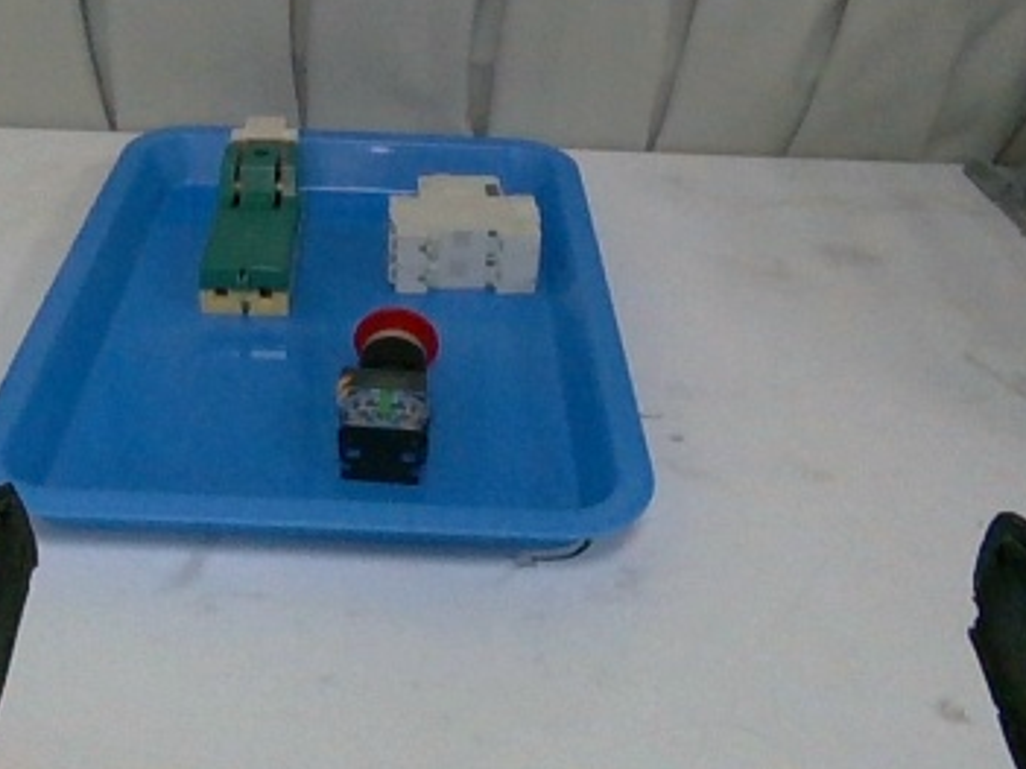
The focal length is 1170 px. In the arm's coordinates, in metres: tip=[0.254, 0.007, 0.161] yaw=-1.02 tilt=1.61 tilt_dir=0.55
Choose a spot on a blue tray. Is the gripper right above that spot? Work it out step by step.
Blue tray: at (176, 416)
Going straight down, the gripper lands: below the image
Error right in the image ≈ -0.090 m
Error up in the image ≈ 0.344 m
Image right, in the arm's axes = (cos(yaw), sin(yaw)) = (cos(-1.02), sin(-1.02)) = (0.523, -0.852)
Image up, in the arm's axes = (-sin(yaw), cos(yaw)) = (0.852, 0.523)
Move = error right · image right + error up · image up = -0.090 · (0.523, -0.852) + 0.344 · (0.852, 0.523) = (0.246, 0.257) m
Target = tip + move = (0.254, 0.007) + (0.246, 0.257) = (0.500, 0.264) m
Distance to move = √(0.246² + 0.257²) = 0.356 m
Lined up (within 0.02 m)? 0.356 ≥ 0.02, so no
